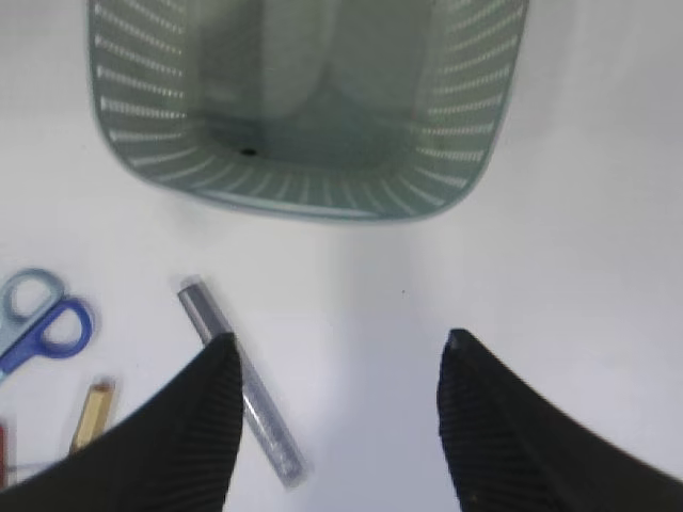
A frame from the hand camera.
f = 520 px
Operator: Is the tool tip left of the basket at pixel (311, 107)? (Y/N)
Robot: N
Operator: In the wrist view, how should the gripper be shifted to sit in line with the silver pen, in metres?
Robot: left: 0.041 metres, then down: 0.134 metres
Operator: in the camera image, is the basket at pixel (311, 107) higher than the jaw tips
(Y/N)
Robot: Y
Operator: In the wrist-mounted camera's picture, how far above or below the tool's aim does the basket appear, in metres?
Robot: up: 0.020 metres
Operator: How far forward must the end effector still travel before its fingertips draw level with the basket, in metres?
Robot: 0.184 metres
